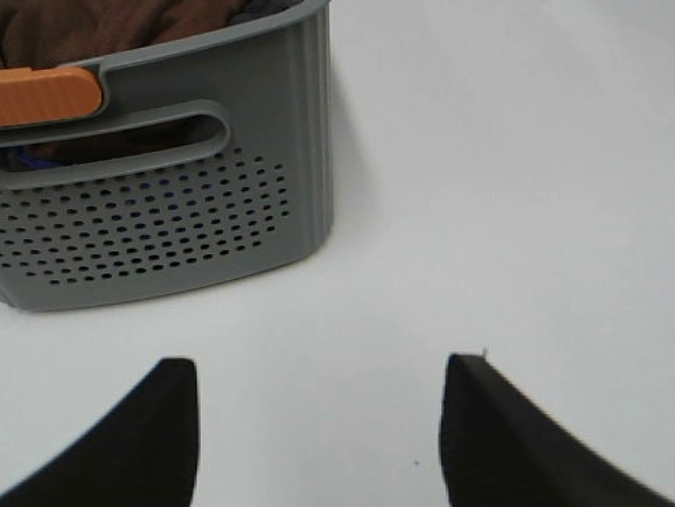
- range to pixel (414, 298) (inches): 17
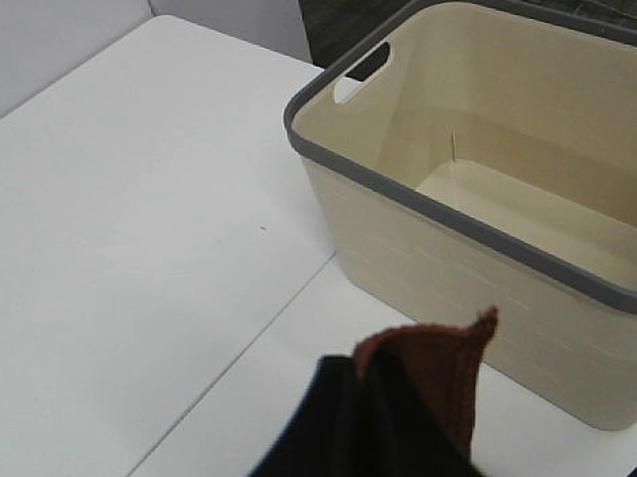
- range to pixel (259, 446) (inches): 24
